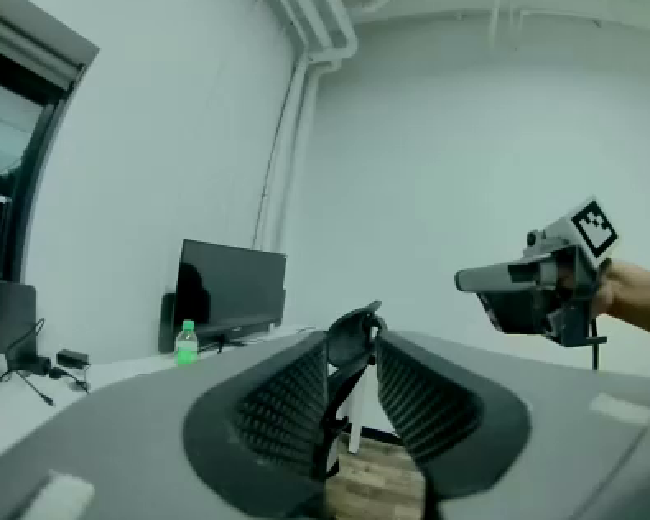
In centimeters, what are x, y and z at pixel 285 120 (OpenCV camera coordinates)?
(-28.8, -92.0, 150.2)

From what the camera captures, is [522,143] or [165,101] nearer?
[165,101]

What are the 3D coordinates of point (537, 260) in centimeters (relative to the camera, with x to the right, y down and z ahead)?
(21.6, 0.9, 20.3)

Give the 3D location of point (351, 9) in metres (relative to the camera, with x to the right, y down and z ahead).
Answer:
(0.133, -1.819, 1.252)

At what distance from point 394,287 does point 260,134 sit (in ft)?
4.148

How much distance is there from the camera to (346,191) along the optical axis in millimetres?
1654

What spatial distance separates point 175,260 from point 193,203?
271 mm

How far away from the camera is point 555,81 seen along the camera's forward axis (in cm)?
106.6

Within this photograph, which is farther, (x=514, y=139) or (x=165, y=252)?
(x=514, y=139)

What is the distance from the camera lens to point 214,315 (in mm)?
981

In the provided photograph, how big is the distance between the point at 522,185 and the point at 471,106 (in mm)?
676

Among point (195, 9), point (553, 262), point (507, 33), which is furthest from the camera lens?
point (507, 33)

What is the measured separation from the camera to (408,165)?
1.498 meters

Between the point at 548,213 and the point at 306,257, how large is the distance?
162.6 cm

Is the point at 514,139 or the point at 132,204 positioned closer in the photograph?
the point at 132,204

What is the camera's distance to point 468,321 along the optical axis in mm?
1335

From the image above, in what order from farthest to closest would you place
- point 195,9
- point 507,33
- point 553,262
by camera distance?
point 507,33 > point 195,9 > point 553,262

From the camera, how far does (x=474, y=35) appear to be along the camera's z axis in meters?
1.318

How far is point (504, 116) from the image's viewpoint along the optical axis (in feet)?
4.088

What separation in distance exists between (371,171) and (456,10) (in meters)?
1.828

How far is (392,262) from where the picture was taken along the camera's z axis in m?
1.525

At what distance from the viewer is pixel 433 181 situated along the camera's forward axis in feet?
4.707

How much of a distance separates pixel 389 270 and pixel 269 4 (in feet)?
6.592
